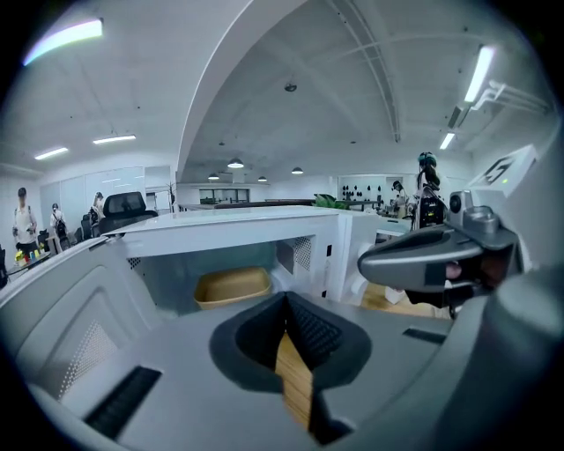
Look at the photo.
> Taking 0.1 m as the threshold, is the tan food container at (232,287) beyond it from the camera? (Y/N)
Y
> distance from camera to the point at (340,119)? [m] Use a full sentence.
The camera sees the point at (340,119) at a depth of 3.136 m.
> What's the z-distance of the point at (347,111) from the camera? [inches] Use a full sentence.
From the lens, the point at (347,111) is about 107.3 in away.
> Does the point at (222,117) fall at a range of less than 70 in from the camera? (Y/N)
N
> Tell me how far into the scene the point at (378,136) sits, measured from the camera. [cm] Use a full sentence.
From the viewpoint of this photo, the point at (378,136) is 370.1 cm away.
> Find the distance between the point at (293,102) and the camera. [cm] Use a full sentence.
The distance between the lens and the point at (293,102) is 258.3 cm.
